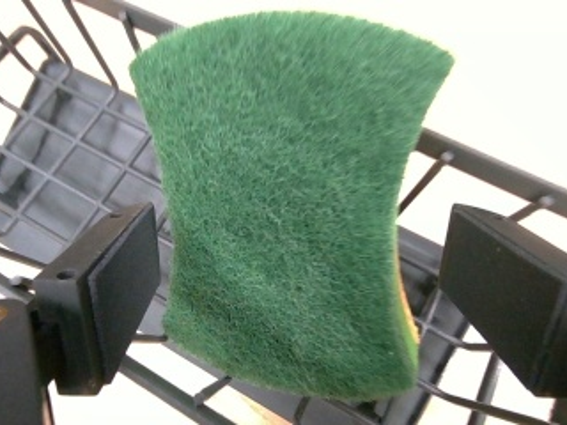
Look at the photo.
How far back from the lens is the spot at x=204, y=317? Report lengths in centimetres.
about 11.2 centimetres
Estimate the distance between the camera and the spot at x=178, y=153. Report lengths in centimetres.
about 9.9 centimetres
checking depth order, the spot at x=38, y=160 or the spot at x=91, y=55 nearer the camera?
the spot at x=38, y=160
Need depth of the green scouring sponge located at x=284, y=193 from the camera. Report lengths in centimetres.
about 9.4 centimetres
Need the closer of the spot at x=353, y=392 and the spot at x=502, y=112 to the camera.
the spot at x=353, y=392
